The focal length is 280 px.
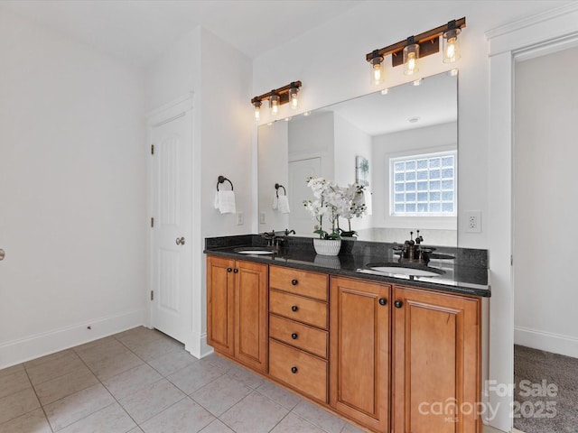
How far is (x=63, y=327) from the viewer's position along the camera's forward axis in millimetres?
2414

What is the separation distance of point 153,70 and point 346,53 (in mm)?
1963

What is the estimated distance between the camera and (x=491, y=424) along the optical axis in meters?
1.53

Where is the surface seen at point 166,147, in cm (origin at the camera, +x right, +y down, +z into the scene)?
(-119, -67, 269)

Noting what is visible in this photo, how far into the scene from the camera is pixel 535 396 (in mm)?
1749

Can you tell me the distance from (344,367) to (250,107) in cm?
235

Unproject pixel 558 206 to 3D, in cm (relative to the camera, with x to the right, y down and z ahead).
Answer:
(225, -9, 230)

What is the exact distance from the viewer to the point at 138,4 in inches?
80.0

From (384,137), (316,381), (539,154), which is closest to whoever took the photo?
(316,381)

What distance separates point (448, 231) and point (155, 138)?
2748 millimetres

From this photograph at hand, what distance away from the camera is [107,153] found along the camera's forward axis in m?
2.69

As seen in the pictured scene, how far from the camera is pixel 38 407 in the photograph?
1672 millimetres

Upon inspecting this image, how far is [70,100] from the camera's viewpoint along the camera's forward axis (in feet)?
8.05

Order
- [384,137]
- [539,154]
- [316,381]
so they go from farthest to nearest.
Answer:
[539,154]
[384,137]
[316,381]

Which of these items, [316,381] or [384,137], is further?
[384,137]

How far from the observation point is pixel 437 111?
5.73ft

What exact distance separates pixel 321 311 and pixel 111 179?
243 cm

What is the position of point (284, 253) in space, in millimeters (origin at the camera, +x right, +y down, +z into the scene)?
(-38, 288, 2121)

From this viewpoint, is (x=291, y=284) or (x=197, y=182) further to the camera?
(x=197, y=182)

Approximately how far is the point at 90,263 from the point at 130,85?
184cm

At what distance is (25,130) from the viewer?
2205mm

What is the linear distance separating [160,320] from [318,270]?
200cm

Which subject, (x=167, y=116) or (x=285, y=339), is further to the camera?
(x=167, y=116)
